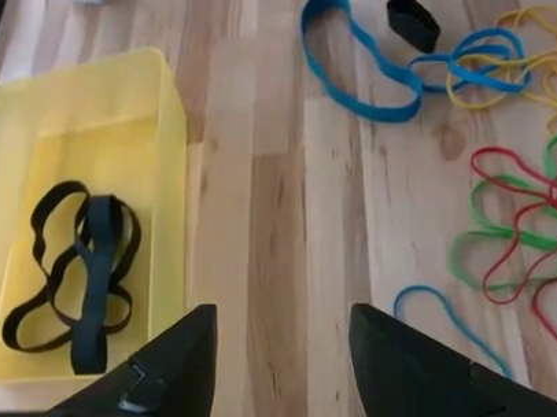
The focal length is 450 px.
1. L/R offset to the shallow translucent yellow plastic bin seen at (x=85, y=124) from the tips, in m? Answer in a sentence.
The horizontal offset in the image from the tool tip to the shallow translucent yellow plastic bin seen at (x=85, y=124) is 0.170 meters left.
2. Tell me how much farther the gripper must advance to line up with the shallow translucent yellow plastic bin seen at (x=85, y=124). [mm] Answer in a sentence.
Projected onto the approach axis, the distance from the fingertips to the shallow translucent yellow plastic bin seen at (x=85, y=124) comes to 343 millimeters.
